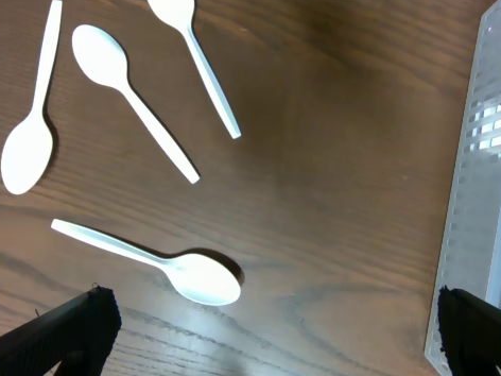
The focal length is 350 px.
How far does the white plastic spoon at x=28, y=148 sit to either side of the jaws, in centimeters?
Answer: Left 20.3 centimeters.
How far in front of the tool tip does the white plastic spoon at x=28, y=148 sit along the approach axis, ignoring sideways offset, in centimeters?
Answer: 19.5 centimeters.
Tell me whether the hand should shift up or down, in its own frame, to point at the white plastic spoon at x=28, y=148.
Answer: Down.
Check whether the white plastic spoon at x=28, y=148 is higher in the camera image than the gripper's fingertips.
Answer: Yes.
